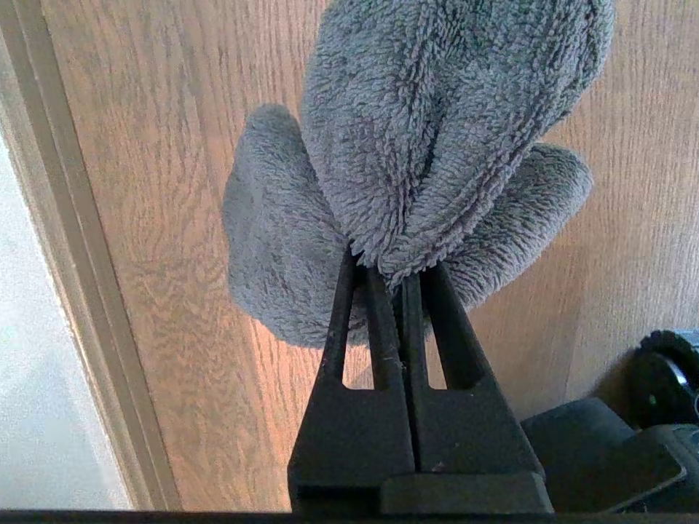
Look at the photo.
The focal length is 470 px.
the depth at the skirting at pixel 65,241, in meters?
Maybe 0.417 m.
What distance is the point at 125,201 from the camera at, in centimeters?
Maybe 46.4 cm.
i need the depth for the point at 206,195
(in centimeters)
The camera is 46.3 cm from the point at 206,195.
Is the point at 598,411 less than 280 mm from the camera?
No.
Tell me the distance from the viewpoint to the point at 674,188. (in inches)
I'd estimate 18.3 in.
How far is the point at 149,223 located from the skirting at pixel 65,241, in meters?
Best guess: 0.079 m.
